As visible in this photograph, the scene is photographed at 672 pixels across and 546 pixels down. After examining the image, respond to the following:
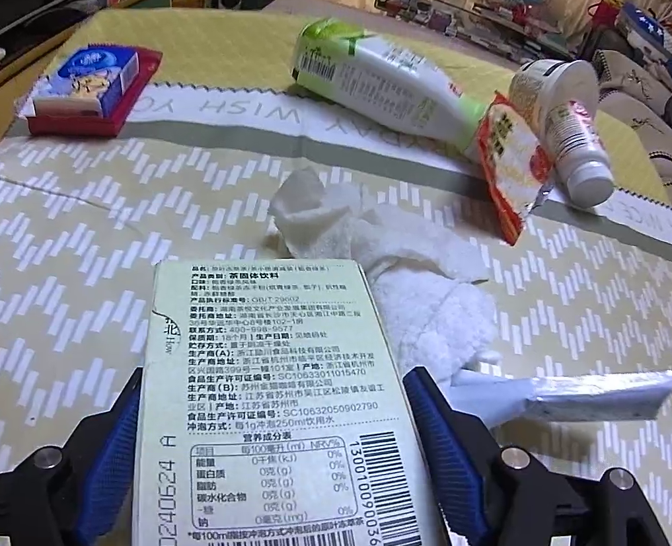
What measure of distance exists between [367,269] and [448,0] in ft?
9.10

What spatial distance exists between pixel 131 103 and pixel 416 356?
23.9cm

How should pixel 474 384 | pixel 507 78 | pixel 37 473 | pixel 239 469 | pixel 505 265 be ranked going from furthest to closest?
1. pixel 507 78
2. pixel 505 265
3. pixel 474 384
4. pixel 239 469
5. pixel 37 473

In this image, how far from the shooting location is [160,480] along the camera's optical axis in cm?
7.9

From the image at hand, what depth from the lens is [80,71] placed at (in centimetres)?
20.8

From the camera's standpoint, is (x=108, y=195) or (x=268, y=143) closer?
(x=108, y=195)

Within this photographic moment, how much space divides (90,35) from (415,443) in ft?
1.24

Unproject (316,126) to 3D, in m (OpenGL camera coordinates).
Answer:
(-0.011, 0.095, -0.253)

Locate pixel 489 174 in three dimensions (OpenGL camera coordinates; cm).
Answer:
(8.8, 5.4, -21.4)

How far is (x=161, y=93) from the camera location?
0.820 feet

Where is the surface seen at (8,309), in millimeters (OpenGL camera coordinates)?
(-147, -17, -140)

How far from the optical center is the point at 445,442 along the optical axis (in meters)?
0.09

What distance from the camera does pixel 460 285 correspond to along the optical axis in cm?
17.4

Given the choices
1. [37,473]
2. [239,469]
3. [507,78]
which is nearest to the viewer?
[37,473]

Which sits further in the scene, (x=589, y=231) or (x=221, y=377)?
(x=589, y=231)

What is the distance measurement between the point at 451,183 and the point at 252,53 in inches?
7.35

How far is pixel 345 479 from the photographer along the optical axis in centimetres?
8.7

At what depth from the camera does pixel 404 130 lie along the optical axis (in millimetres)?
260

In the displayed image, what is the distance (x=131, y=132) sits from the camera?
0.724ft

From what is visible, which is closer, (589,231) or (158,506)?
(158,506)

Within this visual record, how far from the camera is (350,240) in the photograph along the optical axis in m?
0.18

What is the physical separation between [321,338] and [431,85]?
195mm

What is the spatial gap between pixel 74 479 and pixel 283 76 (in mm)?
292
